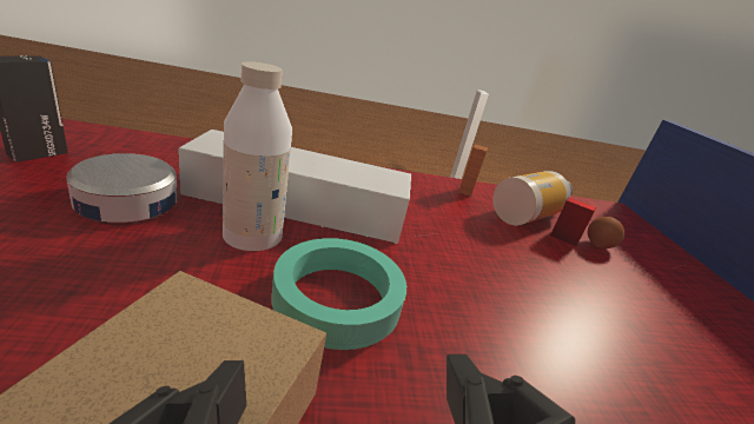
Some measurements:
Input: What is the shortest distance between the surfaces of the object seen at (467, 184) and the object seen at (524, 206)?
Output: 37 mm
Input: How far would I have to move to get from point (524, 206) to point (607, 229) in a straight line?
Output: 99 mm
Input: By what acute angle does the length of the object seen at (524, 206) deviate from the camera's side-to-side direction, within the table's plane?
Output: 37°
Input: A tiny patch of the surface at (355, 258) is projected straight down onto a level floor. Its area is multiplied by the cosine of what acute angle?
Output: 89°
